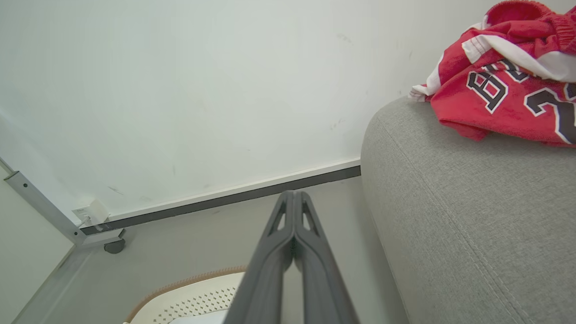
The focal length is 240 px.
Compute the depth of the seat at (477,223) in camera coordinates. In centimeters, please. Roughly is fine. The camera is 20cm from the seat at (477,223).
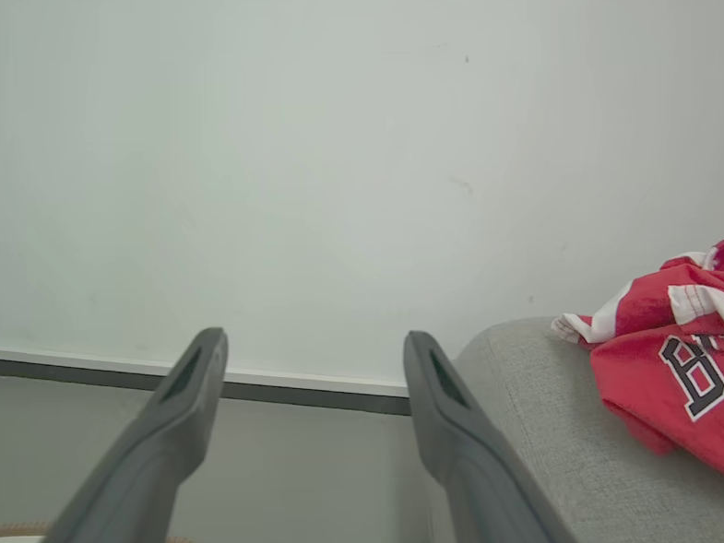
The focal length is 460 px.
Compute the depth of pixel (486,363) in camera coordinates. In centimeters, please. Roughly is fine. The camera is 45cm from pixel (486,363).
